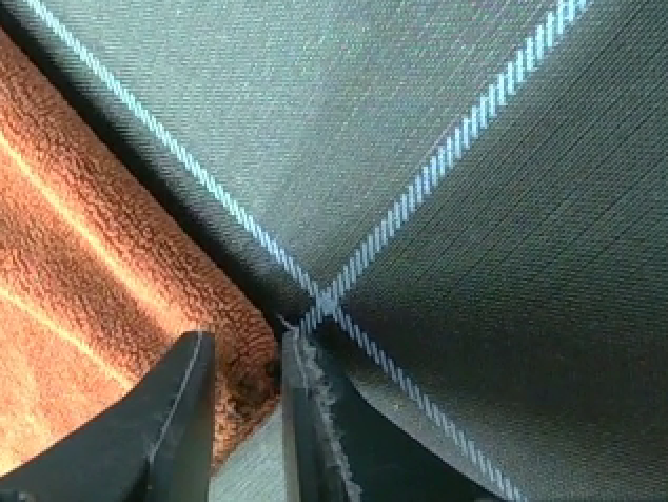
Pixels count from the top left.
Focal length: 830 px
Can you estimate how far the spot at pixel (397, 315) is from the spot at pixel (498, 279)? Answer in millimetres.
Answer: 20 mm.
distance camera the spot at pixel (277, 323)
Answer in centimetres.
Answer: 15.4 cm.
